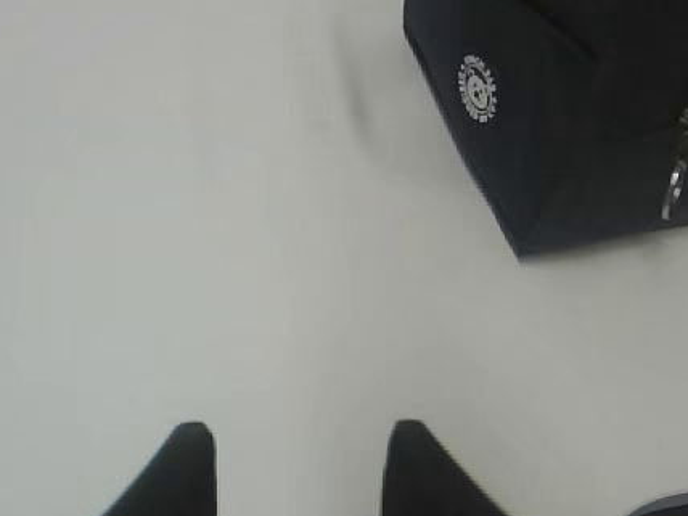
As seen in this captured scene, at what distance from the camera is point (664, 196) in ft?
1.270

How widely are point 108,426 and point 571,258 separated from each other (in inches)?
9.92

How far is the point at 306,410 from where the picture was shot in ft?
1.232

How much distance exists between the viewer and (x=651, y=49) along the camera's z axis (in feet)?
1.023

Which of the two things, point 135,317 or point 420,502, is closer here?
point 420,502

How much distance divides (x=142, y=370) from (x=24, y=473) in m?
0.072

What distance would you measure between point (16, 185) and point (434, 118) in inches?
10.36

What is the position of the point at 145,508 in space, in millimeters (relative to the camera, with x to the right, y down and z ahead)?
(-23, 29, 89)

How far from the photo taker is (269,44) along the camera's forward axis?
0.554 m

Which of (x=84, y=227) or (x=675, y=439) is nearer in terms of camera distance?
(x=675, y=439)

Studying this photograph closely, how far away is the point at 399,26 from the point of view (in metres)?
0.554

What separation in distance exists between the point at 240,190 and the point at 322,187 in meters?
0.049

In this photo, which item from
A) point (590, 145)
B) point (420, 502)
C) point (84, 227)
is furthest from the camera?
point (84, 227)

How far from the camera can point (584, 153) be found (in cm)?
35.2

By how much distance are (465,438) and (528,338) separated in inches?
2.52

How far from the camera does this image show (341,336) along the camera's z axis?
0.401m

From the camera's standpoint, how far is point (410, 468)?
0.102 metres

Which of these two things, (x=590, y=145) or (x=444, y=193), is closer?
(x=590, y=145)

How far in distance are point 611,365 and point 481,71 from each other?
0.507 ft

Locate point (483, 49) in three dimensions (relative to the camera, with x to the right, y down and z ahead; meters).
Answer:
(0.066, -0.100, 0.389)

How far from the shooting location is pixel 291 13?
57.2cm

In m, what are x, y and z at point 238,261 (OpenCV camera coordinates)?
(-0.058, 0.002, 0.436)

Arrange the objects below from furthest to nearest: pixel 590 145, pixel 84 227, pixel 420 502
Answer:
1. pixel 84 227
2. pixel 590 145
3. pixel 420 502
